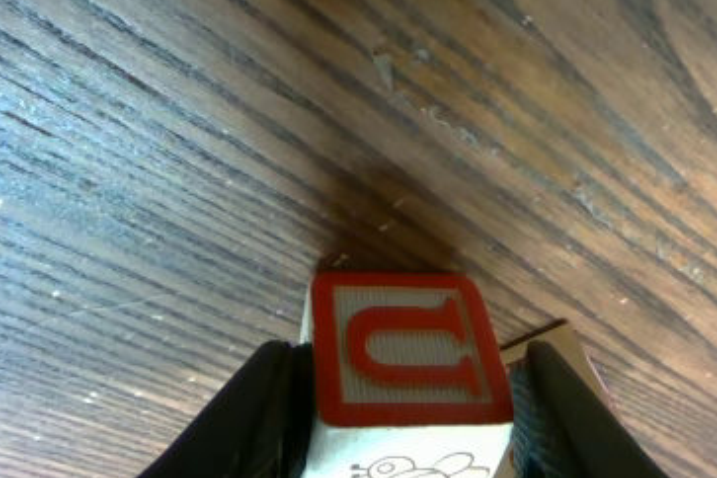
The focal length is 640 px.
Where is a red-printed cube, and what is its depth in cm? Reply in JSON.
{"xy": [407, 358], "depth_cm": 9.3}
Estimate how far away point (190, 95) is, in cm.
8.9
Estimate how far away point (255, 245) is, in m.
0.11
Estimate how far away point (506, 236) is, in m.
0.11
